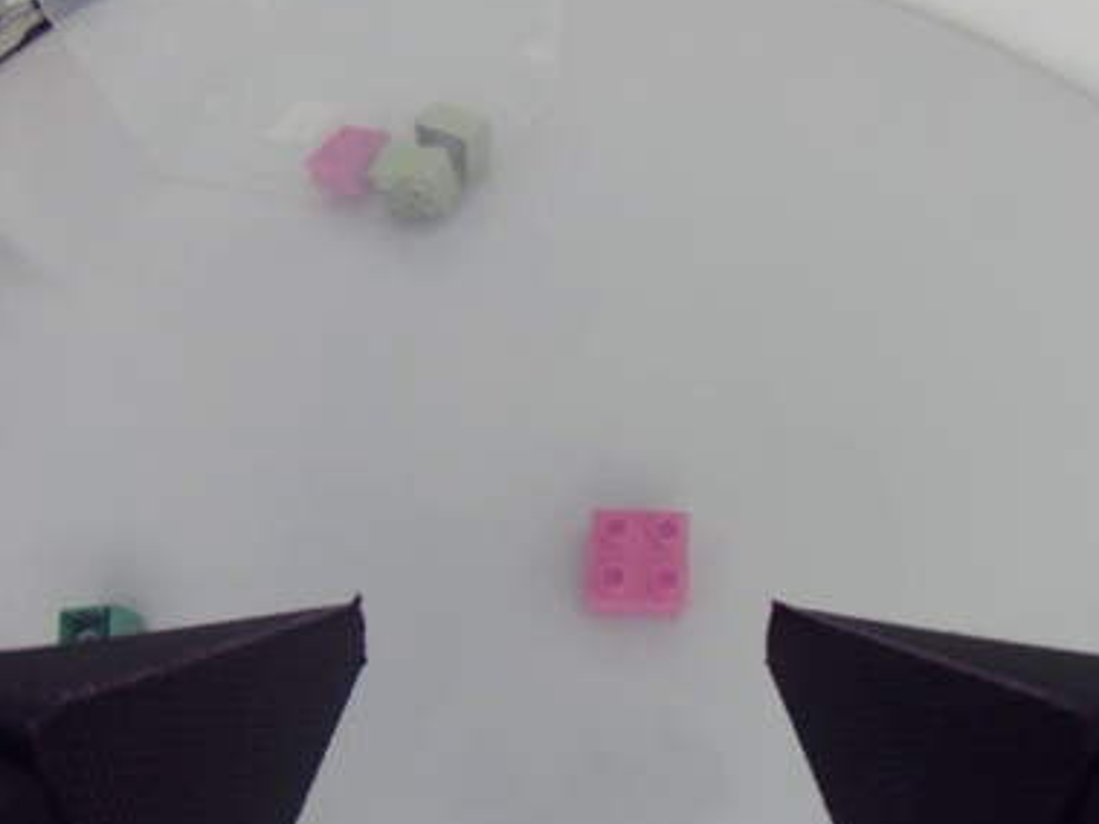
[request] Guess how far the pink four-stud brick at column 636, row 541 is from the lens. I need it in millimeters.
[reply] Maybe 205 millimeters.
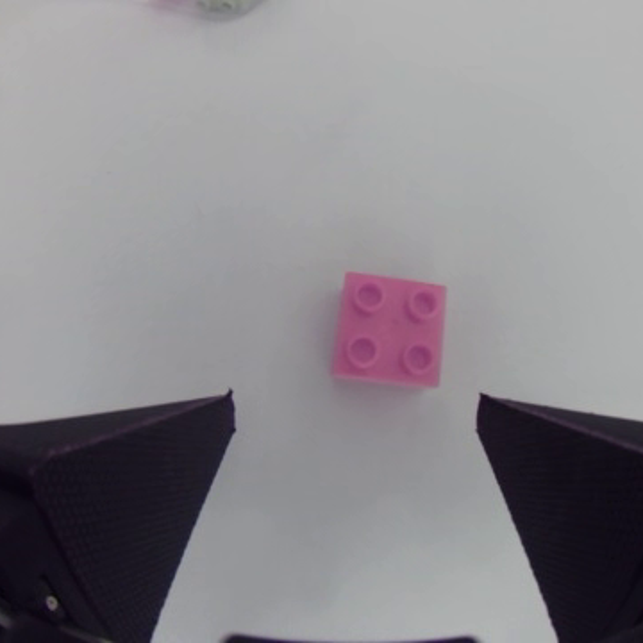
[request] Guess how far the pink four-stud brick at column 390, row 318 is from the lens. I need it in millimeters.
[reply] Maybe 117 millimeters.
